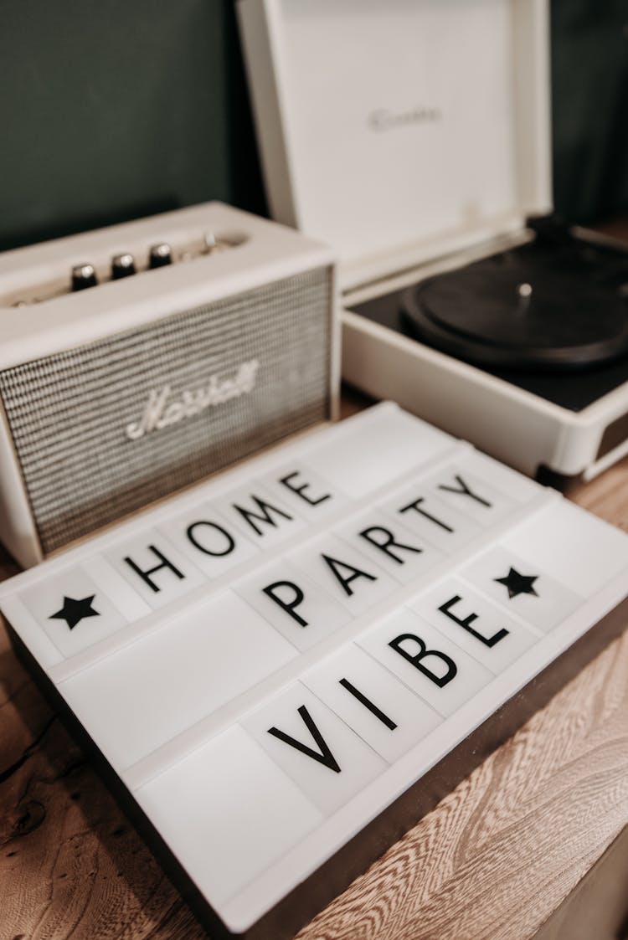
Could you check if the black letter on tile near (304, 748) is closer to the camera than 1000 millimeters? Yes
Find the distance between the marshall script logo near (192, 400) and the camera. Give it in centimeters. Approximately 63.9 centimeters
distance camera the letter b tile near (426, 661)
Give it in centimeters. Approximately 52.8 centimeters
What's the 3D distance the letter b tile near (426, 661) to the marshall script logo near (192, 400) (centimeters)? Approximately 23.1 centimeters
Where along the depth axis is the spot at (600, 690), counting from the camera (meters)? Approximately 0.578 meters
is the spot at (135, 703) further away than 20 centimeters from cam Yes
